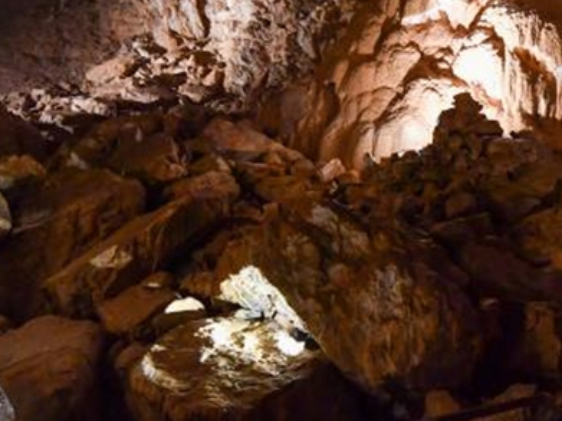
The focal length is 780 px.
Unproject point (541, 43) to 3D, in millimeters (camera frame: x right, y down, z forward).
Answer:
(4049, -2635, 11655)

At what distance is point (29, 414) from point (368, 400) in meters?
2.76

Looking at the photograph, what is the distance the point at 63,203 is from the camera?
1058 centimetres

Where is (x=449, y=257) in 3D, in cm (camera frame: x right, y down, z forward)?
(191, 54, 868)

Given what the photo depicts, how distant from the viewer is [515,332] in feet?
23.4

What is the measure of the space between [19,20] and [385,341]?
13.1 metres

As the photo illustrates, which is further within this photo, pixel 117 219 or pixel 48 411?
pixel 117 219

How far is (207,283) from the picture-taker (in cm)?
881

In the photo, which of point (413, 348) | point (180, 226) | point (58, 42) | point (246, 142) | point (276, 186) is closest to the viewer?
point (413, 348)

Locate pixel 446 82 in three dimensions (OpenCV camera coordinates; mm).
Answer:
(2722, -2111, 12586)

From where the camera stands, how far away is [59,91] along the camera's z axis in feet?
59.8

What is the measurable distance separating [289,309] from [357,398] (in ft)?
3.77

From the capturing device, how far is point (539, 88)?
38.7 feet

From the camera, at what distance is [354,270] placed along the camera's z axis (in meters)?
7.37

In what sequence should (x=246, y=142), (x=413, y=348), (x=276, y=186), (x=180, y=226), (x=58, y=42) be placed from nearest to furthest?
(x=413, y=348), (x=180, y=226), (x=276, y=186), (x=246, y=142), (x=58, y=42)

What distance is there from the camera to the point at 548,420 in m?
5.32

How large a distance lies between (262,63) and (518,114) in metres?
6.81

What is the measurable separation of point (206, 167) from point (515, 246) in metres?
5.02

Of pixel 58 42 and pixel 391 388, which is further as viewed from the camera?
pixel 58 42

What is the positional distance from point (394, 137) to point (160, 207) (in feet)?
13.6

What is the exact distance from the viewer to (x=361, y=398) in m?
7.22

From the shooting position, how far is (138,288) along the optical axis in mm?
9046
